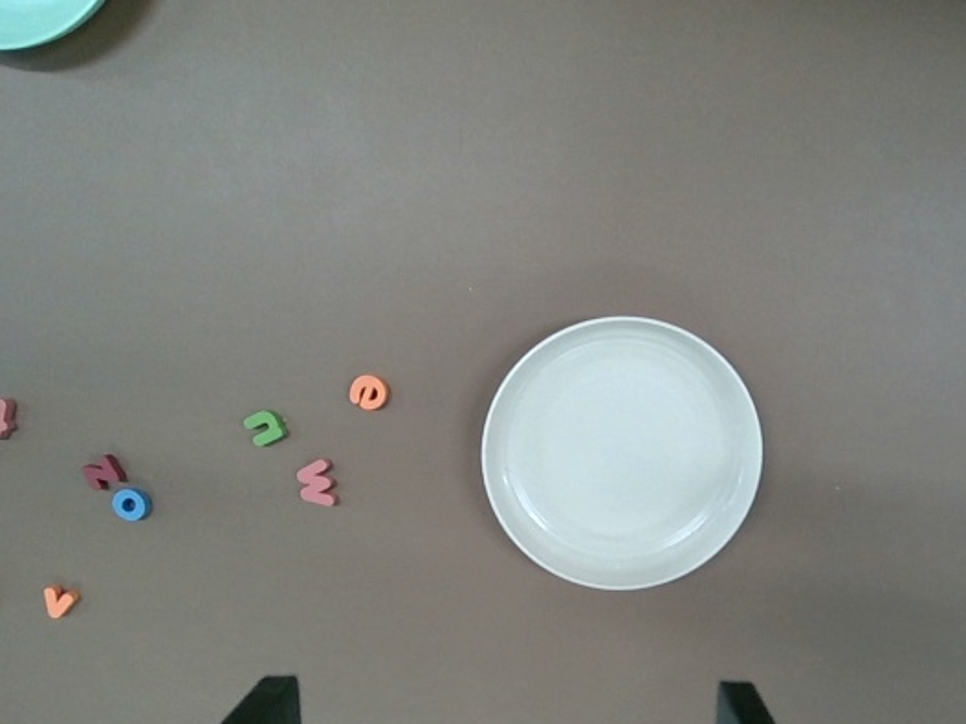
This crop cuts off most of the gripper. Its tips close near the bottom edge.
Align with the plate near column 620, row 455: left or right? Right.
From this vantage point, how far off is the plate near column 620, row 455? 52.3 cm.
